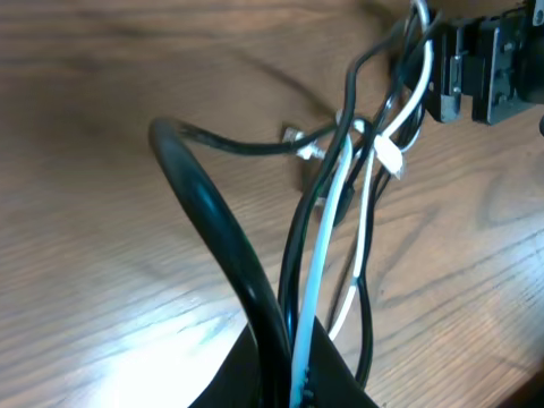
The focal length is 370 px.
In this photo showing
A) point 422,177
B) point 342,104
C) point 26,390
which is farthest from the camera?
point 422,177

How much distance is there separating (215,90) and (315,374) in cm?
23.3

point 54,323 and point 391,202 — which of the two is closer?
point 54,323

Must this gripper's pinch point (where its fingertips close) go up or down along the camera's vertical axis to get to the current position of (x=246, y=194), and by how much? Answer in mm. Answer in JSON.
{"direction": "up", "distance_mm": 41}

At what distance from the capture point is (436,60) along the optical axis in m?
0.239

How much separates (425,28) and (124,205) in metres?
0.230

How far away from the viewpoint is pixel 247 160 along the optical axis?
267mm

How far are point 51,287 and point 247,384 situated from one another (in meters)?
0.207

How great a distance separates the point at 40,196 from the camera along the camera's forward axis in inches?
8.83

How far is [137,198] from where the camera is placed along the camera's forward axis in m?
0.242

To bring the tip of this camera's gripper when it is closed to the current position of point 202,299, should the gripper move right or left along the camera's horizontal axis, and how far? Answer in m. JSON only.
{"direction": "left", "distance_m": 0.049}

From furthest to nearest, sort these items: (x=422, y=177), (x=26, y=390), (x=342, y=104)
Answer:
1. (x=422, y=177)
2. (x=342, y=104)
3. (x=26, y=390)

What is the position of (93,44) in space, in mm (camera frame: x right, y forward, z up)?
(-115, 240, 103)

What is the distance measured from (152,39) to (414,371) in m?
0.324

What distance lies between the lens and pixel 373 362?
11.33 inches

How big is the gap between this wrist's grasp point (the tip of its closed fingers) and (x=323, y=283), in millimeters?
189

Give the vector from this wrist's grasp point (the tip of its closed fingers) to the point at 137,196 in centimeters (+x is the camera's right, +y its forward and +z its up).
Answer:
(-8.9, 14.7, 3.9)

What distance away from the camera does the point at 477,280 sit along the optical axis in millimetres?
327

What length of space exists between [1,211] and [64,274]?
50mm

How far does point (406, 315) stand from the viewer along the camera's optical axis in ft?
0.986

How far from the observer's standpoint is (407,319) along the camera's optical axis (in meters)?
0.301

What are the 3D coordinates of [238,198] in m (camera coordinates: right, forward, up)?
(-0.023, 0.263, 0.004)

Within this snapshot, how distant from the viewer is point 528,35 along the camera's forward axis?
21.6cm

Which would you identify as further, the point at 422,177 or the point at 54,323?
the point at 422,177

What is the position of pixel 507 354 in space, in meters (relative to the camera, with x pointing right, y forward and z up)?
(0.220, 0.333, -0.140)

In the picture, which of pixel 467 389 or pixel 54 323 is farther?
pixel 467 389

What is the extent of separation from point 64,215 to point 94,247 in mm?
26
